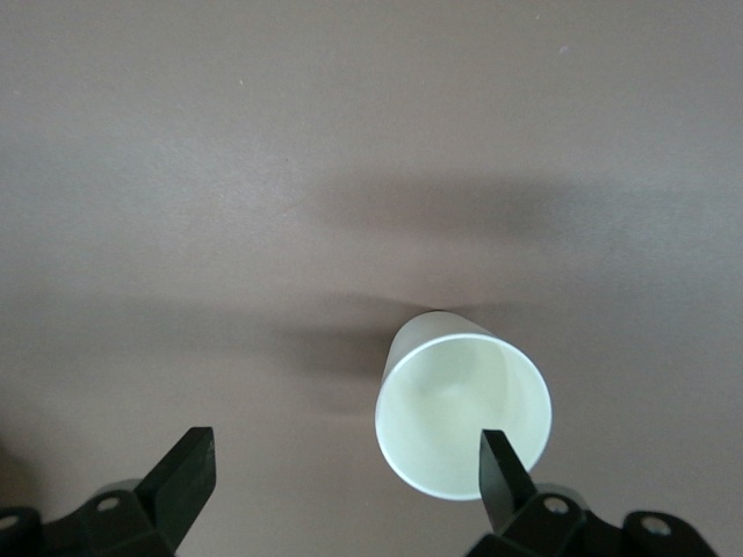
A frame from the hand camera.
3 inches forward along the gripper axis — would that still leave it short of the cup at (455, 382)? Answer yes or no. Yes
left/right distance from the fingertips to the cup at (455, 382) 5.9 centimetres right
